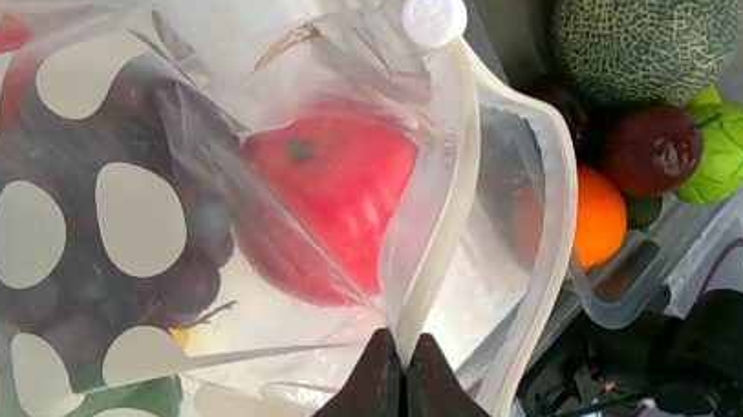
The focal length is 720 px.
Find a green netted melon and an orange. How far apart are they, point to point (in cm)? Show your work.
Green netted melon: at (648, 17), depth ≈ 42.2 cm
Orange: at (601, 236), depth ≈ 46.6 cm
Difference across the image ≈ 13.1 cm
Depth difference = 46.6 - 42.2 = 4.4 cm
Straight-line distance = √(difference across the image² + depth difference²) = √(13.1² + 4.4²) = 13.8 cm
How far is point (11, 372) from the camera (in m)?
0.236
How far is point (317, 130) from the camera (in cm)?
22.7
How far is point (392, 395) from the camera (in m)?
0.106
